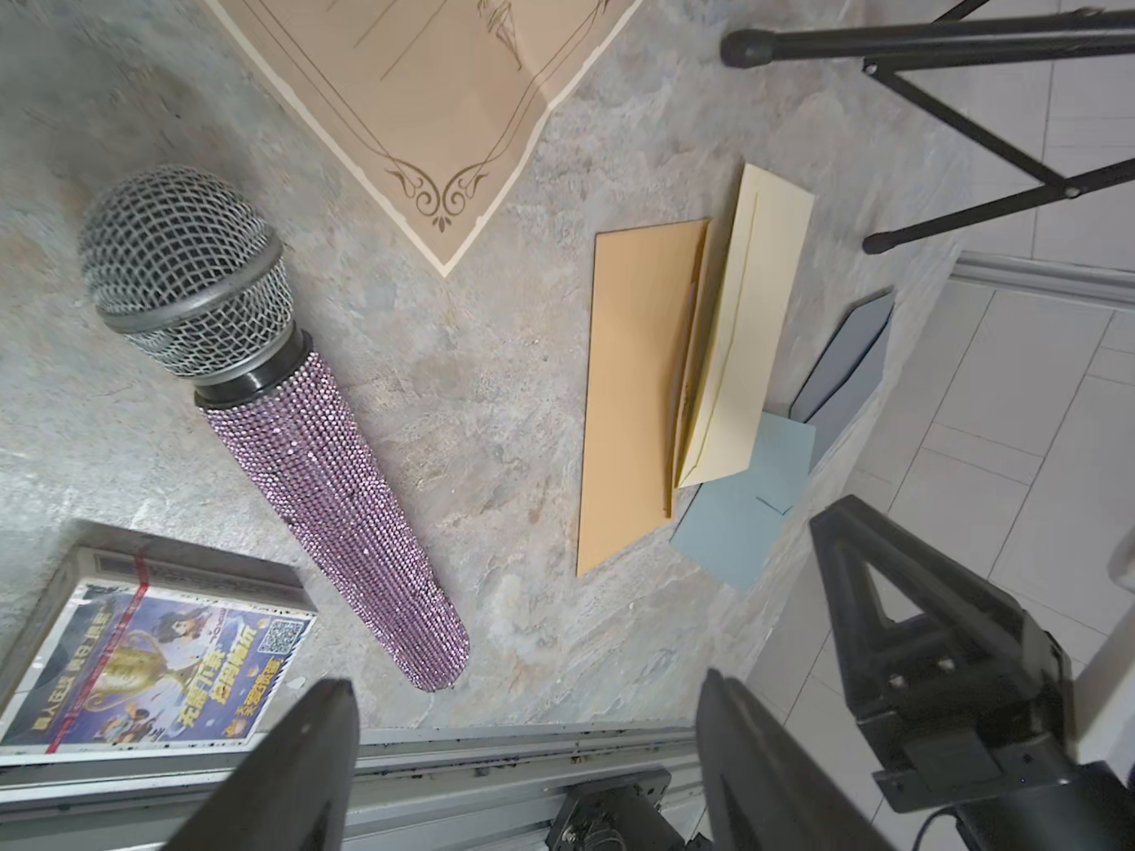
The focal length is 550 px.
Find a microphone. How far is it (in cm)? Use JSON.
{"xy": [181, 252], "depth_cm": 13.8}
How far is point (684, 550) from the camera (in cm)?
47.8
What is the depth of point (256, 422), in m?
0.167
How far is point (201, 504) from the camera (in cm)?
20.1
